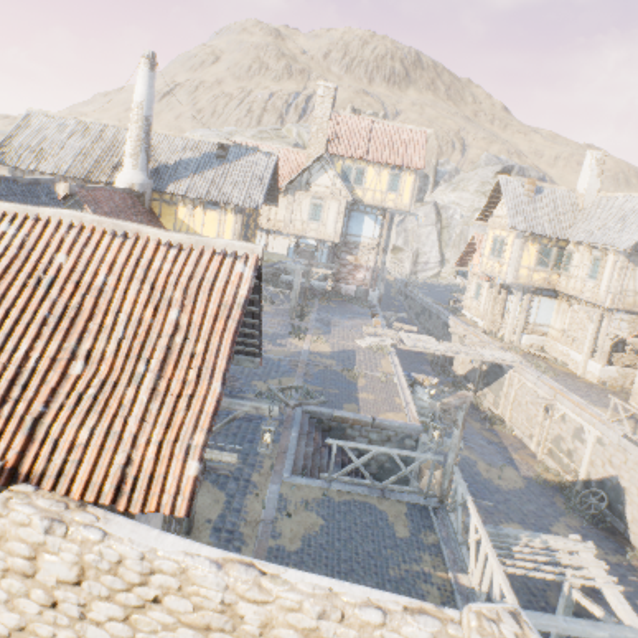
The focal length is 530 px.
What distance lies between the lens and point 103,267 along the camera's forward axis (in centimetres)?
854

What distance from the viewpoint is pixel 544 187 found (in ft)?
102

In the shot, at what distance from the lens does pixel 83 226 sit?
8886mm

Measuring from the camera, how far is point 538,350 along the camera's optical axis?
31.4 metres

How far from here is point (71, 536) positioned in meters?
6.22

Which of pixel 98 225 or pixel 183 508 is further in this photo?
pixel 98 225

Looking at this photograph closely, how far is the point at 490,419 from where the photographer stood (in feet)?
94.5

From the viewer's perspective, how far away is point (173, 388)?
762 cm

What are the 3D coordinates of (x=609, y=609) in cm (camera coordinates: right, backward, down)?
(855, -1590, 845)

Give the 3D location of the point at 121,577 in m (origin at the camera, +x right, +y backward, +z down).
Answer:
(-2.20, -6.20, 2.86)

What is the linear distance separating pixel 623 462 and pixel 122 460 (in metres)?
19.7

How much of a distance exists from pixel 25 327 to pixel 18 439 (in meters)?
1.68

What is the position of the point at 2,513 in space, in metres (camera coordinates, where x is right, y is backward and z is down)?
(-3.62, -6.35, 2.20)

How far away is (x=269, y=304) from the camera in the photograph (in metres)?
32.4

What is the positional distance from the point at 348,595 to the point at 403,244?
2721 inches

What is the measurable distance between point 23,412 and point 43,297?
6.05 feet

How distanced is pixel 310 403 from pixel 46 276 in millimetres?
11133

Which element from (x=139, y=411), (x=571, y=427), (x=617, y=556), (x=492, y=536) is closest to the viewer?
(x=139, y=411)

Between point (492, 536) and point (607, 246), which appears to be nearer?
point (492, 536)

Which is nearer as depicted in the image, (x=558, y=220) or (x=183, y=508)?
(x=183, y=508)

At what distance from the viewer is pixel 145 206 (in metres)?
25.5

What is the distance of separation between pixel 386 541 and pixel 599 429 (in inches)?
547

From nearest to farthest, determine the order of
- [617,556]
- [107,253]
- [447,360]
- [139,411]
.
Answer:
1. [139,411]
2. [107,253]
3. [617,556]
4. [447,360]
